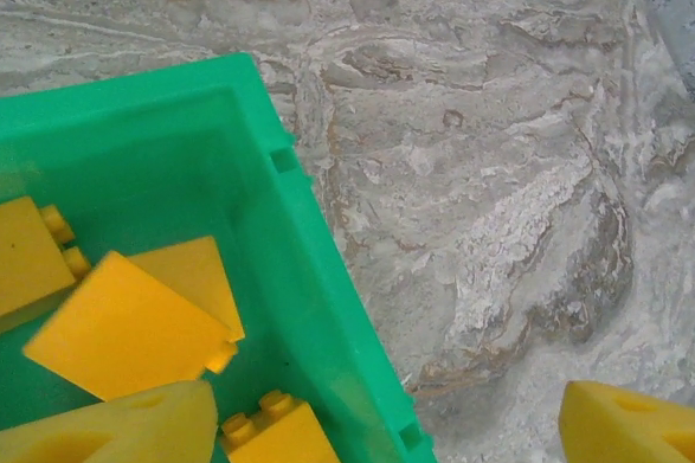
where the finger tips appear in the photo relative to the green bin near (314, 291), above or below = below
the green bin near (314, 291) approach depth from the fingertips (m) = 0.048
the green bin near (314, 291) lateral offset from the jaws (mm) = left by 22
